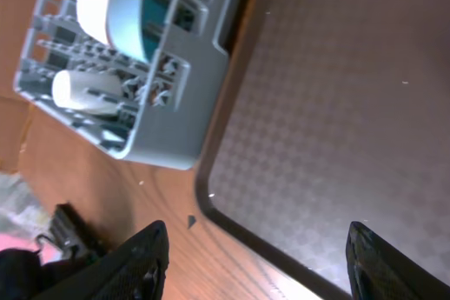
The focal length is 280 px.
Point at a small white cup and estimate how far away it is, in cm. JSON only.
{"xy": [71, 83], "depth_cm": 41.9}
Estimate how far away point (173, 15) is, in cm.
30.7
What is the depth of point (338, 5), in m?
0.30
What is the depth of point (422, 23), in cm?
25.0
